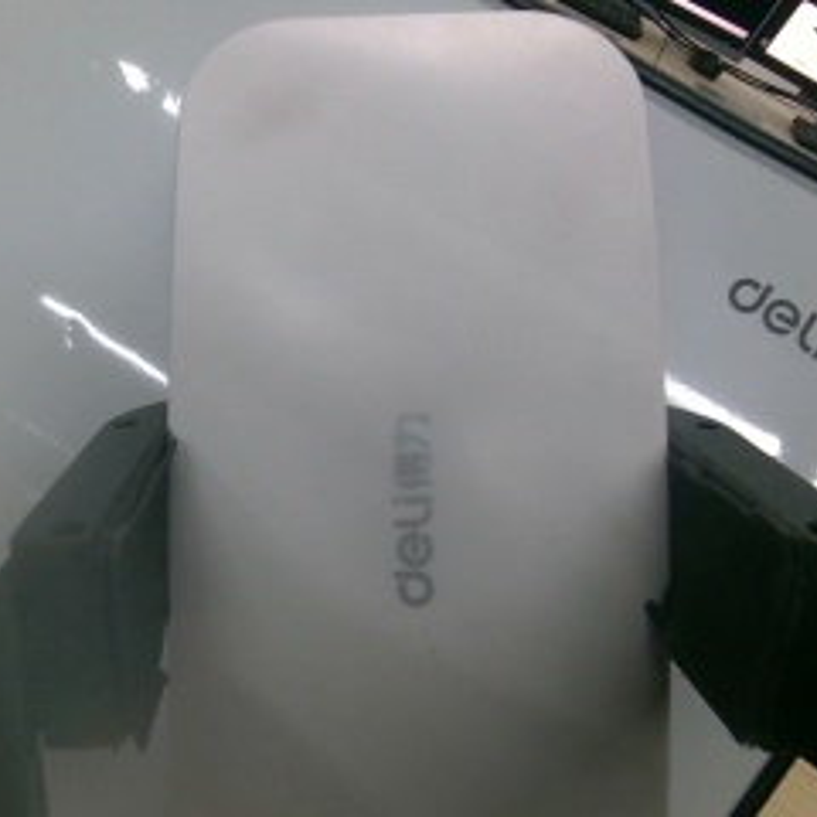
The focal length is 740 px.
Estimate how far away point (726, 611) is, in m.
0.076
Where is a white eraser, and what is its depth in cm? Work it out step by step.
Pixel: (417, 403)
Opposite edges: (171, 415), (662, 415)
Size in the image = 662 - 171 = 491 px
True size ≈ 5.9 cm
Depth = focal length * true size / size in the image = 740 * 5.9 / 491 = 8.9 cm
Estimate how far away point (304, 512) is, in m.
0.089
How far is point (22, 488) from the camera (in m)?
0.129
